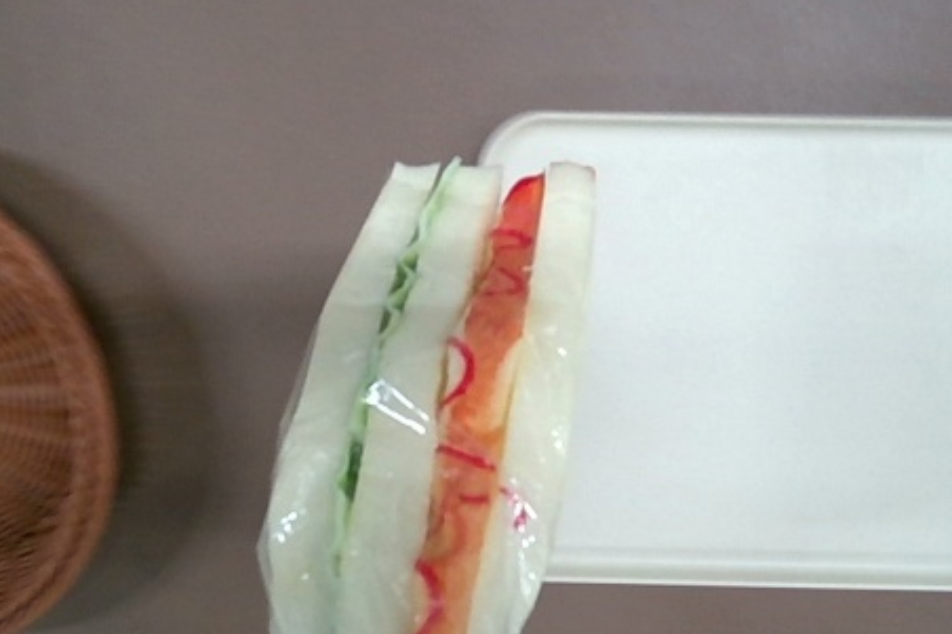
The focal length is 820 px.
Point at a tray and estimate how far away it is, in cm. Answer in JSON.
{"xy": [879, 338], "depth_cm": 44.9}
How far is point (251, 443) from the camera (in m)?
0.480
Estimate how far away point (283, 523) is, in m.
0.133
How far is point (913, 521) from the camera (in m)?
0.475
